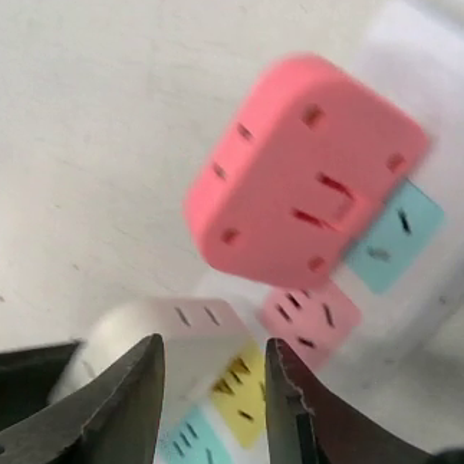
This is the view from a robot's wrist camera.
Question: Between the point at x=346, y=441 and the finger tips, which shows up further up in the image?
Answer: the finger tips

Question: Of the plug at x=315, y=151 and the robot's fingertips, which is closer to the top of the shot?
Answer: the plug at x=315, y=151

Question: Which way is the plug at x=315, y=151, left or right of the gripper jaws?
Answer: right

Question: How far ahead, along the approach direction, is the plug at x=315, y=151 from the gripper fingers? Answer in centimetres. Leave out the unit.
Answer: 4.3

